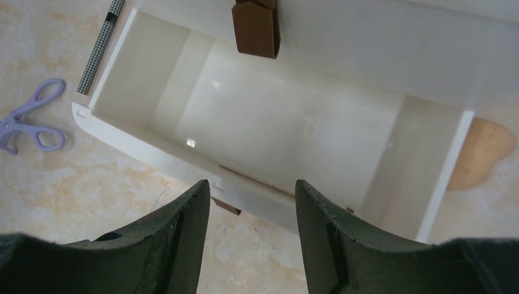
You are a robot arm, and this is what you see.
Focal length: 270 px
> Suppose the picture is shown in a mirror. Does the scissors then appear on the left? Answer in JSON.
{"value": "no"}
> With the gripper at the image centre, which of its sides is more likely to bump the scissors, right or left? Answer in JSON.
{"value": "left"}
